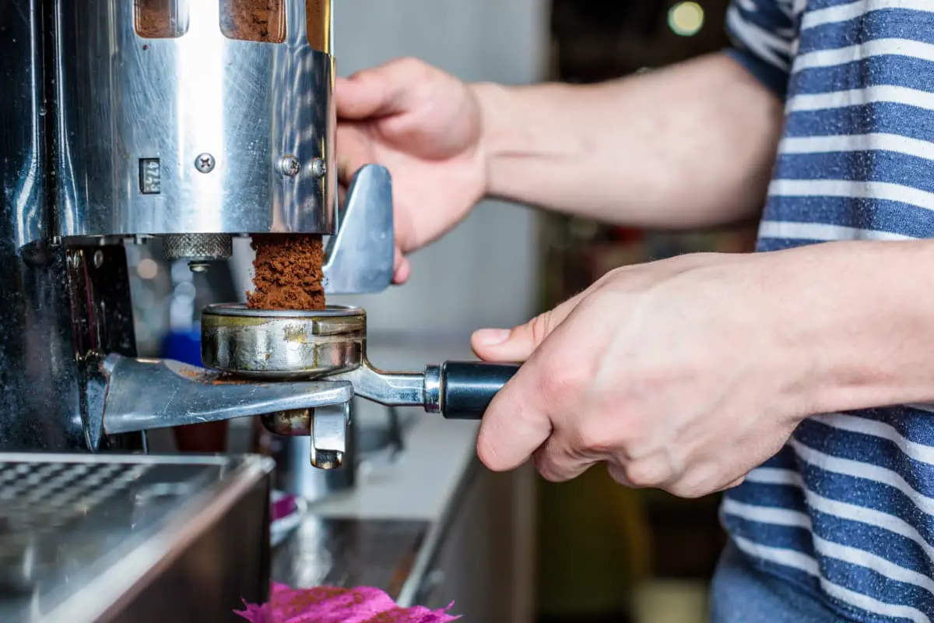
Give your best guess for how wide the portafilter handle near (464,388) is. Answer in a sentence.
I'd say 2.6 centimetres.
From the camera, how far is the portafilter handle near (464,388)? Tell me briefly.
Approximately 61.0 centimetres.
